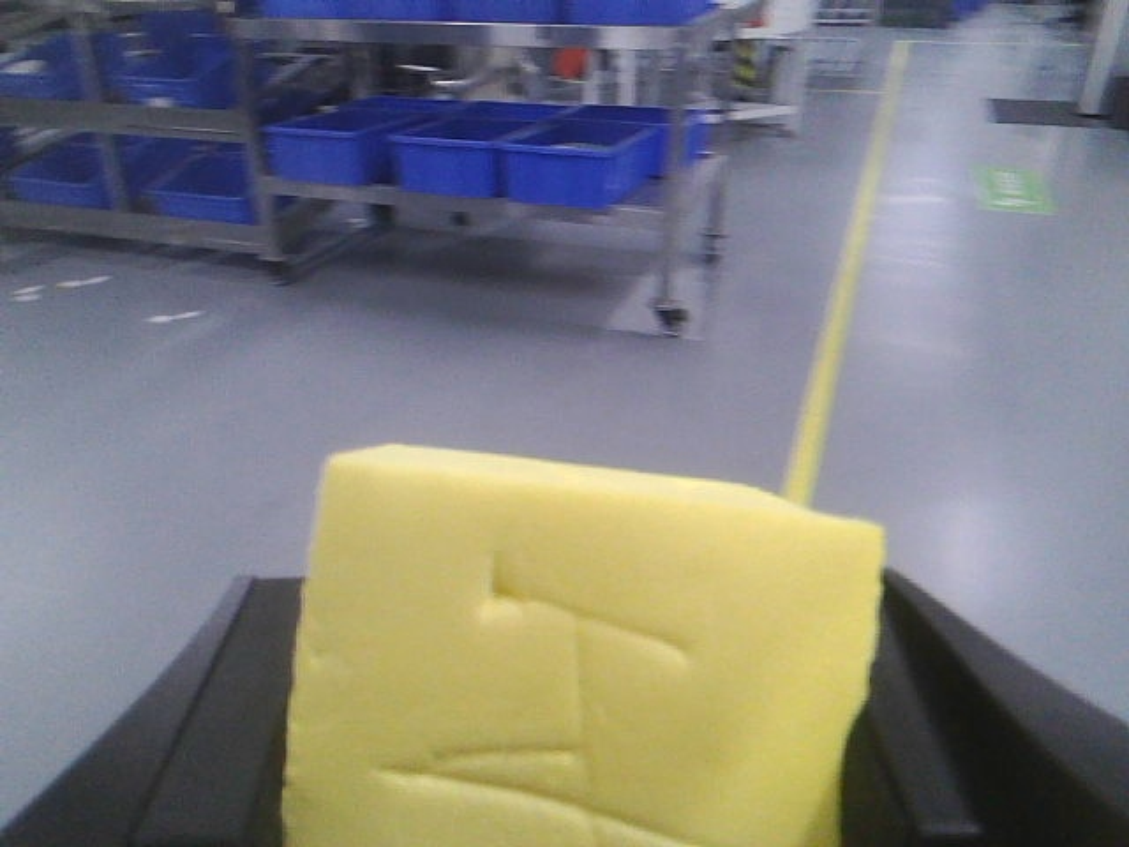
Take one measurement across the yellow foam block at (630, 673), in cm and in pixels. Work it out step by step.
Real span ~ 5.7 cm
Edge pixels: (298, 641), (864, 697)
Span in pixels = sqrt((864 - 298)**2 + (697 - 641)**2) = 569 px
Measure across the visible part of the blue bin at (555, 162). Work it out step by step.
Real span ~ 41.3 cm
Edge pixels: (506, 159), (647, 168)
Span in pixels = sqrt((647 - 506)**2 + (168 - 159)**2) = 141 px
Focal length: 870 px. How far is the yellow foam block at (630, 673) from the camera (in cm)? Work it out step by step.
Distance from the camera = focal length * real span / span in pixels = 870 * 5.7 / 569 = 8.7 cm
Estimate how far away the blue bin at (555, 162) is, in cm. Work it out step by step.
Distance from the camera = focal length * real span / span in pixels = 870 * 41.3 / 141 = 254.8 cm
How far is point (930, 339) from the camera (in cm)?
254.3
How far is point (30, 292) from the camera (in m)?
3.07
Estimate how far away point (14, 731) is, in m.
1.38
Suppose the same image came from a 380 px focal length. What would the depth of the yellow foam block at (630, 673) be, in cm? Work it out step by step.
Distance from the camera = focal length * real span / span in pixels = 380 * 5.7 / 569 = 3.8 cm
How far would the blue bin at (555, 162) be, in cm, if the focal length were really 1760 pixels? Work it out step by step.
Distance from the camera = focal length * real span / span in pixels = 1760 * 41.3 / 141 = 515.5 cm
